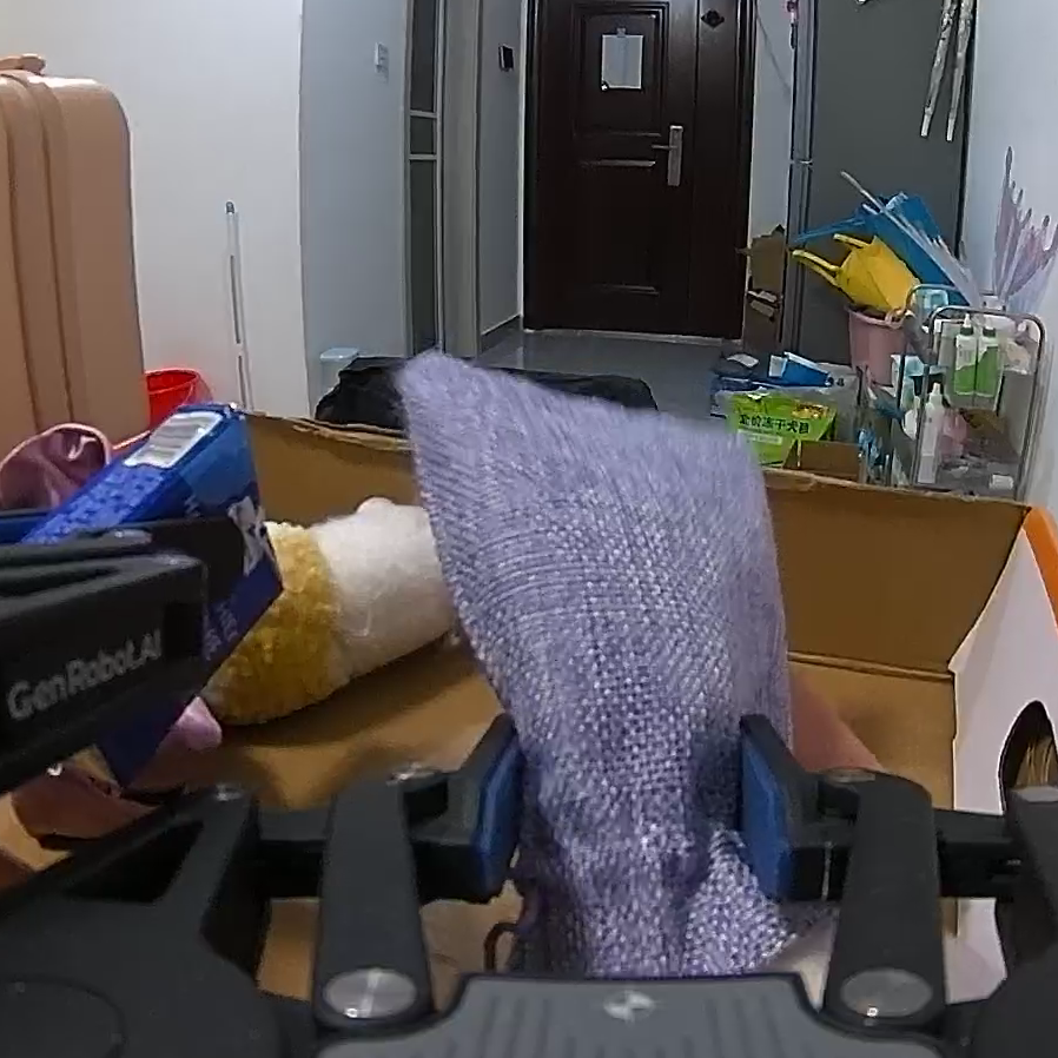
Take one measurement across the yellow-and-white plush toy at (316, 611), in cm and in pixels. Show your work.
Physical size: about 5.4 cm
Endpoints: (292, 524), (339, 690)
Size in pixels = sqrt((339 - 292)^2 + (690 - 524)^2) = 173 px
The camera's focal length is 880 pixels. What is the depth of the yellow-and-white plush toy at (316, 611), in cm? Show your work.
Depth = focal length * physical size / size in pixels = 880 * 5.4 / 173 = 27.5 cm
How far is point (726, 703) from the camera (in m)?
0.126
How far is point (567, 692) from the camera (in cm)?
12.2
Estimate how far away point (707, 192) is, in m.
4.211
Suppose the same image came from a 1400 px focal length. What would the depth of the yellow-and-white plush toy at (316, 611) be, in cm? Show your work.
Depth = focal length * physical size / size in pixels = 1400 * 5.4 / 173 = 43.7 cm
